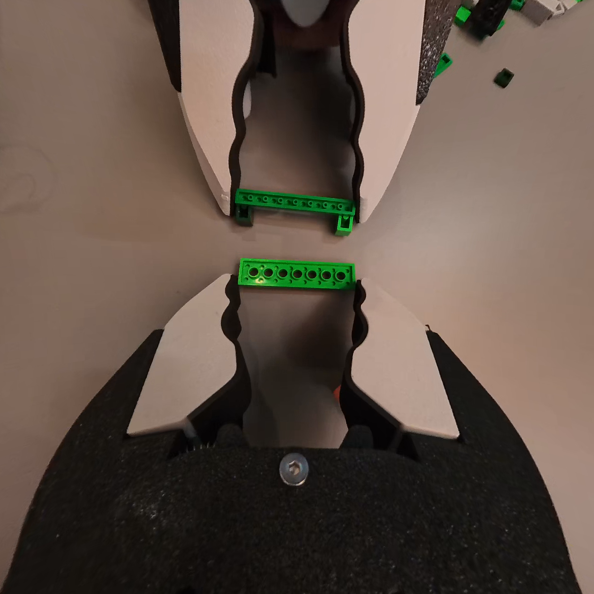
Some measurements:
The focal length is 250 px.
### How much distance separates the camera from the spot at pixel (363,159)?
I'd say 4.5 in.

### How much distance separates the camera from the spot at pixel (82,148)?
I'd say 5.7 in.

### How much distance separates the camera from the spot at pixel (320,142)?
I'd say 5.9 in.

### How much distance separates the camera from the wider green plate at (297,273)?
I'd say 5.5 in.

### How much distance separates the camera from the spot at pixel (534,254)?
I'd say 5.9 in.

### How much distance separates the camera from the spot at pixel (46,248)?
I'd say 5.6 in.

